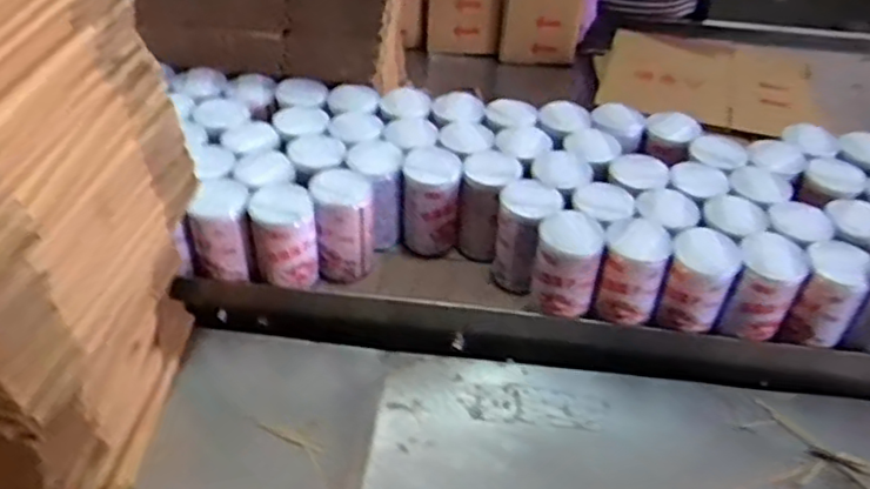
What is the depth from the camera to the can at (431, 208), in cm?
88.6
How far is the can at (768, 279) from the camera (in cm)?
75.8
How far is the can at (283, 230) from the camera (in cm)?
81.7
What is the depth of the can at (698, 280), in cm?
76.8
